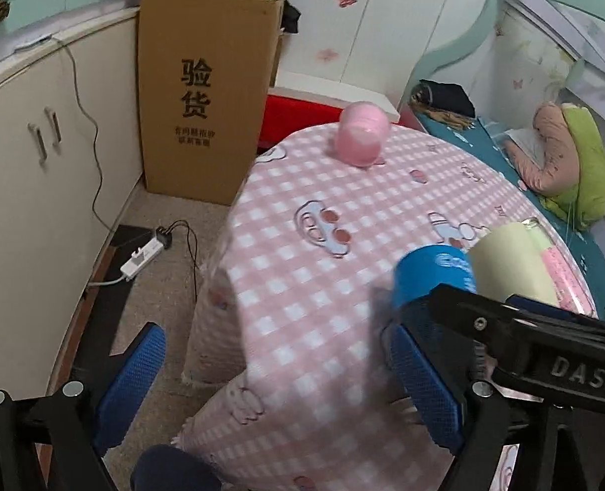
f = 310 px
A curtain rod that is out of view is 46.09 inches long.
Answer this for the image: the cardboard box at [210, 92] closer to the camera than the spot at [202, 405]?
No
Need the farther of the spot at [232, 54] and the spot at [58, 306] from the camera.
The spot at [232, 54]
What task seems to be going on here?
Picking up a can from a table
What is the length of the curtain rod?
46.09 inches
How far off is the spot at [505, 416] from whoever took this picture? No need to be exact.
6 centimetres
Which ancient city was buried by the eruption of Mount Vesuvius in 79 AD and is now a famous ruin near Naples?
Pompeii
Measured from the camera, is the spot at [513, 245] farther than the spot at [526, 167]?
No
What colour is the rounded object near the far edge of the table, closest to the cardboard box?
Pink
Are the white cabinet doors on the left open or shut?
The white cabinet doors on the left are shut.
